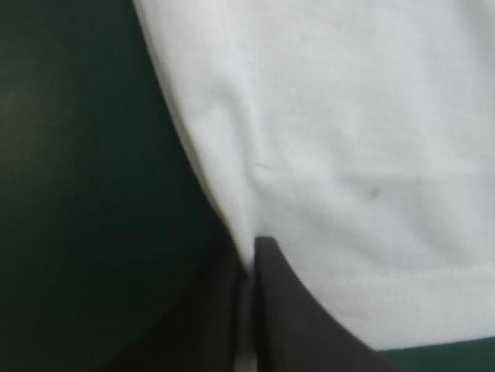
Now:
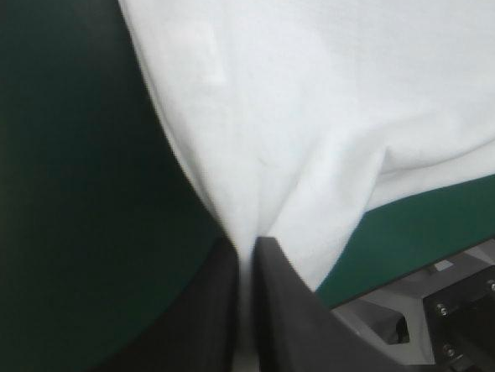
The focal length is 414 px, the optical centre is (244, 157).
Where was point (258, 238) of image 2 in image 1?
moved
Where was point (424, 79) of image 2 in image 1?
out of view
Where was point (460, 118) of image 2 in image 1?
out of view
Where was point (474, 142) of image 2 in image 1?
out of view
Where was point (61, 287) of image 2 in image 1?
out of view
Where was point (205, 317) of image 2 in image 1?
on the gripper
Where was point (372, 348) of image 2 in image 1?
on the gripper
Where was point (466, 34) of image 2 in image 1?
out of view
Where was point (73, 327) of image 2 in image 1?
out of view
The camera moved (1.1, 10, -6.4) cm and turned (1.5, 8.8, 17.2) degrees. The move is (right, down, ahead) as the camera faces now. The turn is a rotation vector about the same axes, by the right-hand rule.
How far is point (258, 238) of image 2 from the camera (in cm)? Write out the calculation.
Match in image 1: it moved, so can't triangulate
Depth by eye ≈ 11.4 cm
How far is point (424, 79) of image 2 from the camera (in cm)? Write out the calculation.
Match in image 1: out of view, so can't triangulate
Depth by eye ≈ 21.1 cm
